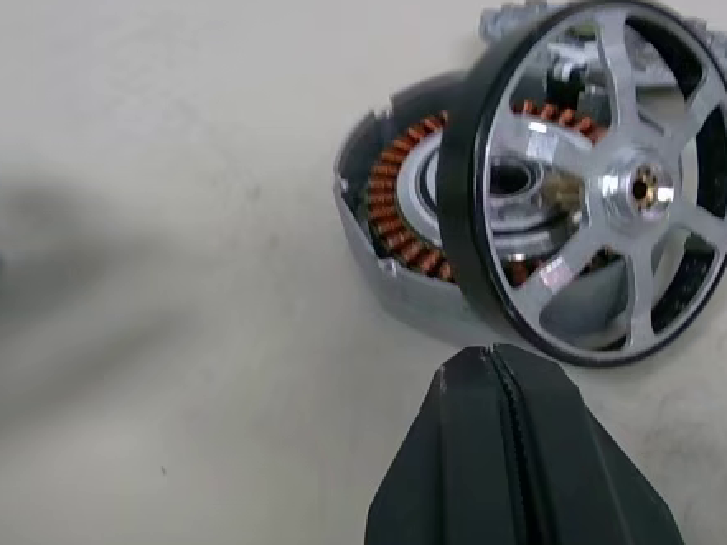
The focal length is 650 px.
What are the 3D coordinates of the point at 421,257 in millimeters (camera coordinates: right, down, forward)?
(15, -4, 162)

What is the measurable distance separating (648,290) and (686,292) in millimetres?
12

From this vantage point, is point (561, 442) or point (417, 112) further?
point (417, 112)

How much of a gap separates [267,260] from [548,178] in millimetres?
92

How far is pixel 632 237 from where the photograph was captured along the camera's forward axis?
0.452 ft

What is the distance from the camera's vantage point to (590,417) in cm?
7.3

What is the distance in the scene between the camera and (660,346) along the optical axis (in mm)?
145

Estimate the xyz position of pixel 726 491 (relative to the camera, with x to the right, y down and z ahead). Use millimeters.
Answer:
(78, 47, 132)

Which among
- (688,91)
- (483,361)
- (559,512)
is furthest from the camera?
(688,91)

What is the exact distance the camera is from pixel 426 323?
0.177 metres

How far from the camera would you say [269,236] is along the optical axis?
0.205m

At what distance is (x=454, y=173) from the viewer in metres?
0.134

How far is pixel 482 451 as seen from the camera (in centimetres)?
6.7

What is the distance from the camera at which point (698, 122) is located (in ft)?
0.474

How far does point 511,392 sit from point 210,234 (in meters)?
0.151

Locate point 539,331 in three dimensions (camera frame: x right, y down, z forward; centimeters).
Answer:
(3.7, 1.3, 13.4)

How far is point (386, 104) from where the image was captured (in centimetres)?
21.5

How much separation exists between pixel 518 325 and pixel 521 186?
35mm

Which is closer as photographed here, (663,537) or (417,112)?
(663,537)

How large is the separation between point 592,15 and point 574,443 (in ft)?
0.339

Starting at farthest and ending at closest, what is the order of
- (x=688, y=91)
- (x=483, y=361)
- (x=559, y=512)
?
1. (x=688, y=91)
2. (x=483, y=361)
3. (x=559, y=512)

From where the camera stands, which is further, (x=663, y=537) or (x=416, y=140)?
(x=416, y=140)
